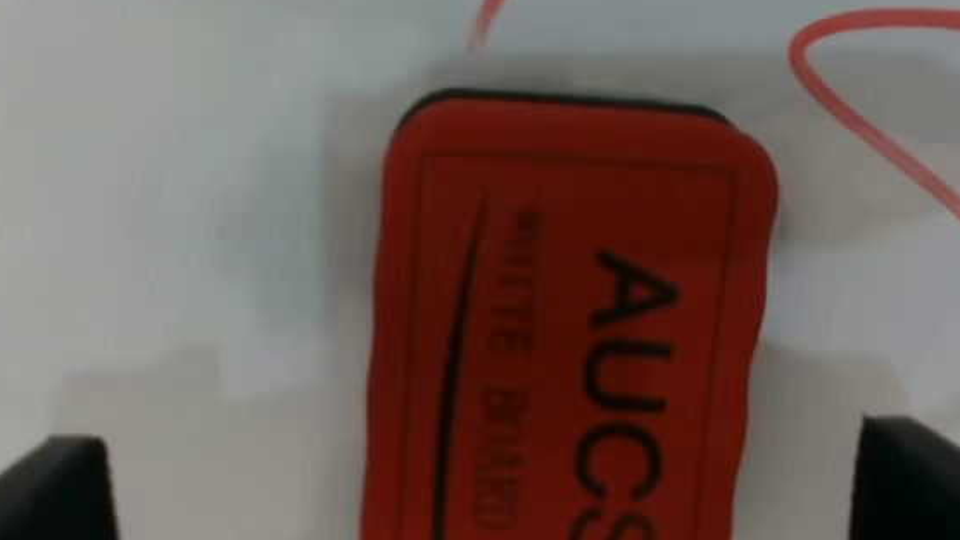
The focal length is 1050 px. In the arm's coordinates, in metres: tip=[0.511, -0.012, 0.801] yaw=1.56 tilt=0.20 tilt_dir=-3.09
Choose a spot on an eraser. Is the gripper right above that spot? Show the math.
Eraser: at (579, 387)
Spot straight below the gripper: (463, 355)
Gap right in the picture ≈ 0.018 m
Gap up in the picture ≈ -0.005 m
Picture right, in the arm's axes = (cos(yaw), sin(yaw)) = (cos(1.56), sin(1.56)) = (0.011, 1.000)
Picture up, in the arm's axes = (-sin(yaw), cos(yaw)) = (-1.000, 0.011)
Move = gap right · picture right + gap up · picture up = 0.018 · (0.011, 1.000) + (-0.005) · (-1.000, 0.011) = (0.005, 0.018) m
Goal = tip + move = (0.511, -0.012) + (0.005, 0.018) = (0.516, 0.006) m
Length of the move = √(0.005² + 0.018²) = 0.019 m
Lined up (within 0.02 m)? 0.019 < 0.02, so yes
